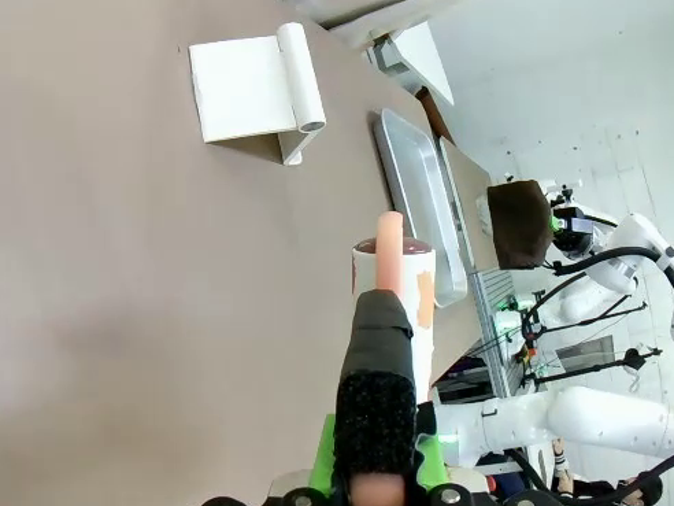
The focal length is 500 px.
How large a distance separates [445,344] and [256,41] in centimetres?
63.2

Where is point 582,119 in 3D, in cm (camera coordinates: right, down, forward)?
(187.5, -103.7, 339.8)

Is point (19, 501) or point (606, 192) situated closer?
point (19, 501)

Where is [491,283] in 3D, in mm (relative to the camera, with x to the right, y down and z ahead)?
(741, 140, 2307)

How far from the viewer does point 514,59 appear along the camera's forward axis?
3582 millimetres

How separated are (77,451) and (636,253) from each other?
1.040 meters

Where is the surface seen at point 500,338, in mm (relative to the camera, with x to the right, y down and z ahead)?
(709, 363, 2048)

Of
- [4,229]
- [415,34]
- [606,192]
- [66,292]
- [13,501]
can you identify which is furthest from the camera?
[606,192]

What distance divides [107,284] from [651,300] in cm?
370.3

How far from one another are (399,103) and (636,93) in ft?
10.415

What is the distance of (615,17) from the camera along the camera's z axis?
9.541 ft

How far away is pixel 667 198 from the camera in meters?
3.111

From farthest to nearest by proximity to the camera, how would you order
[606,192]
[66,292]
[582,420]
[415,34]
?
[606,192]
[415,34]
[582,420]
[66,292]

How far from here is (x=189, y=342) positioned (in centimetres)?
35.3

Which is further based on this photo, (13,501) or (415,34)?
(415,34)

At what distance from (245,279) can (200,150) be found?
120mm

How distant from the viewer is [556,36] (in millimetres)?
3241

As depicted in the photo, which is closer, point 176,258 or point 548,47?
point 176,258

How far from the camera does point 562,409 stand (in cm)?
85.4

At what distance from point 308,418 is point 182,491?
173 mm

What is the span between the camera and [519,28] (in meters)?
3.171

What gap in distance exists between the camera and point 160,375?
320mm

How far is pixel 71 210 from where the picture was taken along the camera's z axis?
288mm
